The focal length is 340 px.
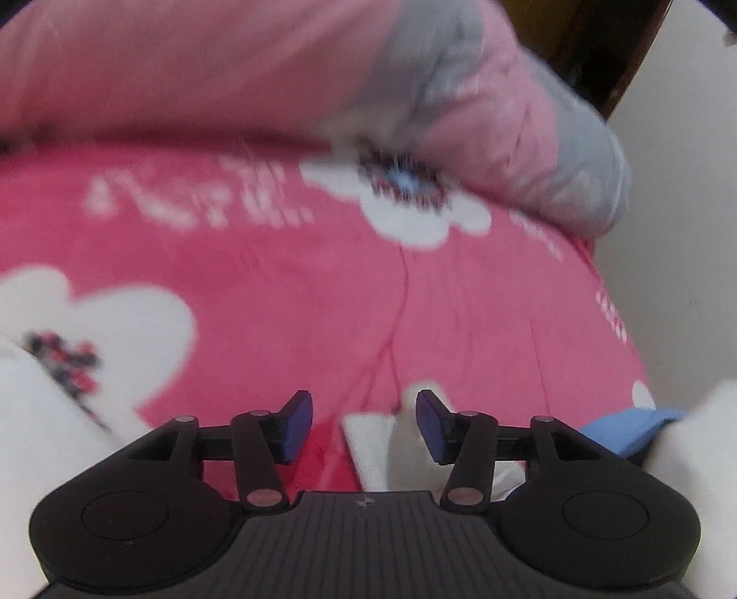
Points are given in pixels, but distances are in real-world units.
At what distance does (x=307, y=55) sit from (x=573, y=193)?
0.375 metres

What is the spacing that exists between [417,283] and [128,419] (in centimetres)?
21.1

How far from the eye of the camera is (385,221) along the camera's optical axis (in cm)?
29.5

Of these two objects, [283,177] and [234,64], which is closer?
[234,64]

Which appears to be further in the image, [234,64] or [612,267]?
[612,267]

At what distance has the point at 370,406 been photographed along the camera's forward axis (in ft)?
0.602

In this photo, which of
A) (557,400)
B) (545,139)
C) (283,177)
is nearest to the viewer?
(557,400)

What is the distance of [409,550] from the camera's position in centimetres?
4.6

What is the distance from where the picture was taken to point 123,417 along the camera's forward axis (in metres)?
0.132

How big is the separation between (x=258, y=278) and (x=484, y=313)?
0.564ft

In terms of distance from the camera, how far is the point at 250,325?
188 millimetres

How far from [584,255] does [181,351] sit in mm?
512

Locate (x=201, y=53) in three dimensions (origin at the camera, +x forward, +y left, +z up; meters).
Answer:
(0.178, 0.123, 0.197)

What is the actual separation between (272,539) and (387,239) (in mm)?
254

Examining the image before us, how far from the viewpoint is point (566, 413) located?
0.739 feet

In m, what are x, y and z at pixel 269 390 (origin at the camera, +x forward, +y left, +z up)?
(0.170, 0.050, -0.037)

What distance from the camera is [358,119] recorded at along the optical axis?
0.962ft

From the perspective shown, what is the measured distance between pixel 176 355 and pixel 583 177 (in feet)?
1.629

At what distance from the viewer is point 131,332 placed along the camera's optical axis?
0.157 meters

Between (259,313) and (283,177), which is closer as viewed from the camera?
(259,313)

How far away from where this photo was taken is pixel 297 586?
1.52 inches

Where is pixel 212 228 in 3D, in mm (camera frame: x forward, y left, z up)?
(222, 109, 64)

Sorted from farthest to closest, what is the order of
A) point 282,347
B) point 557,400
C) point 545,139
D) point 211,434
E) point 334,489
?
point 545,139, point 557,400, point 282,347, point 334,489, point 211,434
